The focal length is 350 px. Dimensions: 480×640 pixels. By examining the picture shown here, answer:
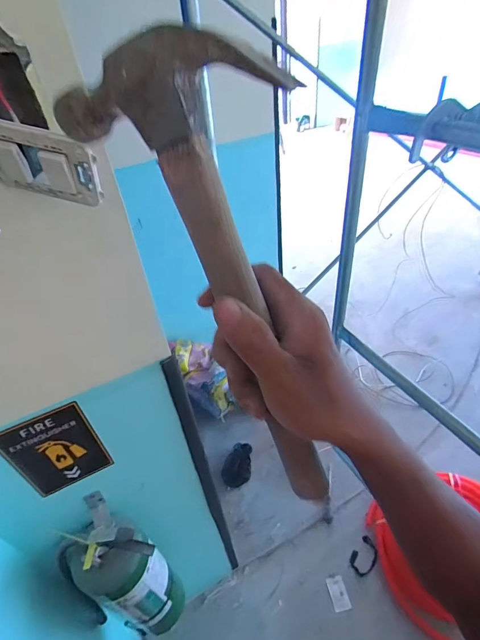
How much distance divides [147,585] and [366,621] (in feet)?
2.646

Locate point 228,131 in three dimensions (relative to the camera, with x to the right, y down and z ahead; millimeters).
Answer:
(-53, -863, 1616)

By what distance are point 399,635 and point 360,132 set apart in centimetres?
135.3

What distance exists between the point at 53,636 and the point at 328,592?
0.857 m

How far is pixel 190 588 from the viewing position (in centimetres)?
121.2

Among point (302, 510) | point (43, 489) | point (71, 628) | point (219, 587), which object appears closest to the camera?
point (43, 489)

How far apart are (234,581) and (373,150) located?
1.771 metres

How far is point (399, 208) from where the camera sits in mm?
1669

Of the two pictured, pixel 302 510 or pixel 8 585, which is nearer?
pixel 8 585

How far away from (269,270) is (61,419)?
478 millimetres

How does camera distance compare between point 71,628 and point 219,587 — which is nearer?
point 71,628

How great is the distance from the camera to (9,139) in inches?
12.01

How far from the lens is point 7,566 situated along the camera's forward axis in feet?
2.063

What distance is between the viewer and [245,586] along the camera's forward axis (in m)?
1.215

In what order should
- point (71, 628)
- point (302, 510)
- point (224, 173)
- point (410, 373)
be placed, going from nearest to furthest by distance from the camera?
1. point (71, 628)
2. point (302, 510)
3. point (224, 173)
4. point (410, 373)

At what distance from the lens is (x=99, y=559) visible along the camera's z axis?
624 millimetres

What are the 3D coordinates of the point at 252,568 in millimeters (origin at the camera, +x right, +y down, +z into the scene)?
(45, 872, 1244)

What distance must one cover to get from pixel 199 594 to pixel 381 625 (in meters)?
0.586

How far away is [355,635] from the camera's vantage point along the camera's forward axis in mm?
1087

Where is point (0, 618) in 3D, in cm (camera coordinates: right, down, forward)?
(-41.3, 51.4, 61.0)

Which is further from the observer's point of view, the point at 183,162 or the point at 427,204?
the point at 427,204

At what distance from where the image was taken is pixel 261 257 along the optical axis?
6.300 ft

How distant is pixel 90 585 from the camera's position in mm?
615
